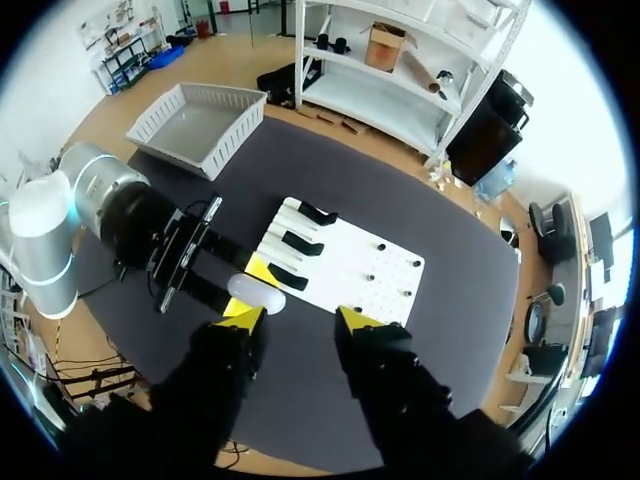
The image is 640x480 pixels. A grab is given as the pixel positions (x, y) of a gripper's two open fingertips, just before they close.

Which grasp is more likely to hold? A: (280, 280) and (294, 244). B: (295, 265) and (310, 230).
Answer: B

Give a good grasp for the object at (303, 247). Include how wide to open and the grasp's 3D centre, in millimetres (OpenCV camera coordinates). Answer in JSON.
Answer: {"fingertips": [[296, 258], [307, 236]], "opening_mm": 43, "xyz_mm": [-8, 24, 356]}

